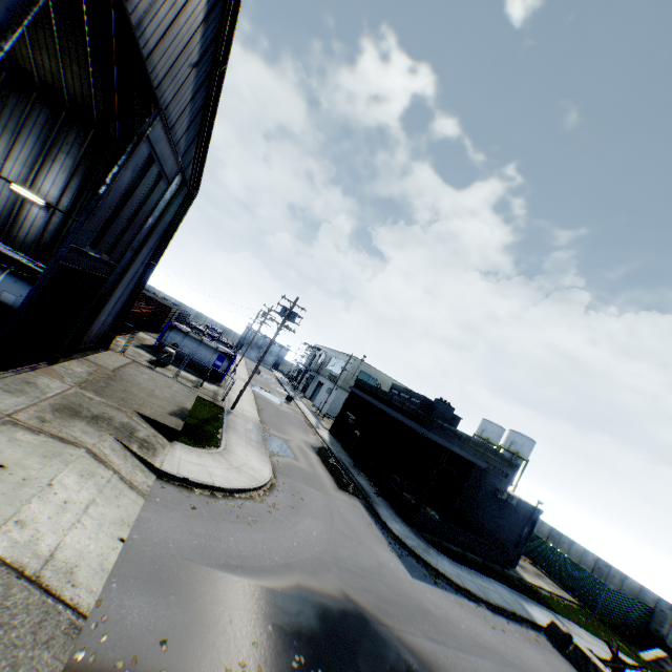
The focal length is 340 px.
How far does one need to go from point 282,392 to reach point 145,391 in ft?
116

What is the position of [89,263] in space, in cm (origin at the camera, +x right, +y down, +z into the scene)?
(-938, -278, 1280)

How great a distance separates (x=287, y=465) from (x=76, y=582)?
14.5 metres

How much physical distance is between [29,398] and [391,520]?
753 inches

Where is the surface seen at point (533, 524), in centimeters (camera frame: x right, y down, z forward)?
(1544, 1470, 2620)

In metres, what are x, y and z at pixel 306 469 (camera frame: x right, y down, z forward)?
(-1.96, 8.75, 21.95)

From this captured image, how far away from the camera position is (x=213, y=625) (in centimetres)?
765

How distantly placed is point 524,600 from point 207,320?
72282 mm

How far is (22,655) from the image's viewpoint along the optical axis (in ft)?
16.9

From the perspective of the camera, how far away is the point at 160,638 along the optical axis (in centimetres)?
672

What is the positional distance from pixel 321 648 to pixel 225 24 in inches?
802

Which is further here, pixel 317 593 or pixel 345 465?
pixel 345 465

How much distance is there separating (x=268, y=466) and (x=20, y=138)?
2166 centimetres

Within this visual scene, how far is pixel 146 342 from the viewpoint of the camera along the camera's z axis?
31.7 metres

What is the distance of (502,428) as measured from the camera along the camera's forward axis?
58688 mm

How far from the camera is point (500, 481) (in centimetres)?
2517

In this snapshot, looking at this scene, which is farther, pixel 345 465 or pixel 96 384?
pixel 345 465

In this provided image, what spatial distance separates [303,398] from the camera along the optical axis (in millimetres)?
57781

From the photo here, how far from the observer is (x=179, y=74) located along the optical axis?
11.5m

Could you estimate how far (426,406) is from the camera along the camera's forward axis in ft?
108

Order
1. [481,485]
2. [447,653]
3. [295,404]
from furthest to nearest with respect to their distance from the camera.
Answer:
[295,404]
[481,485]
[447,653]

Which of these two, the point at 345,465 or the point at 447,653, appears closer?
the point at 447,653

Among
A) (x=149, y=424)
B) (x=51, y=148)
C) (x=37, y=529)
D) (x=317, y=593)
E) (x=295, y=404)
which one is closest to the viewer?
(x=37, y=529)
